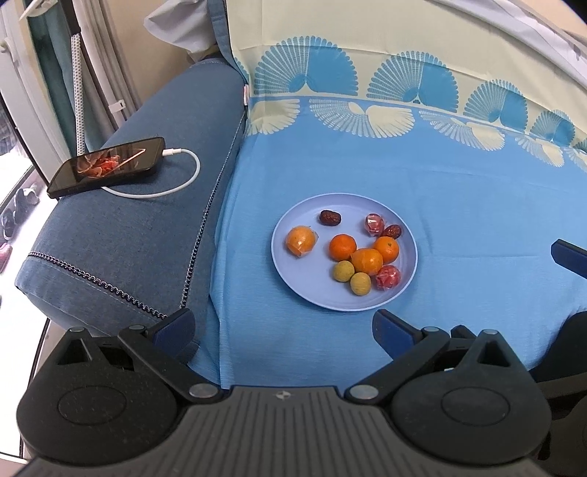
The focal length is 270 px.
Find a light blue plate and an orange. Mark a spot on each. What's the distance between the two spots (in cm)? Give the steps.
Light blue plate: pixel (308, 275), depth ≈ 35.5 cm
Orange: pixel (367, 260), depth ≈ 32.7 cm
Gap across the image ≈ 7.4 cm
Depth gap = 35.5 - 32.7 = 2.8 cm
Total distance = √(gap across the image² + depth gap²) = √(7.4² + 2.8²) = 7.9 cm
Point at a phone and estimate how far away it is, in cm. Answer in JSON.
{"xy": [115, 164], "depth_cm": 26.9}
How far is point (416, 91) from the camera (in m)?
0.589
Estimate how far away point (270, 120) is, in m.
0.631
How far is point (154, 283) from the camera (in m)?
0.252
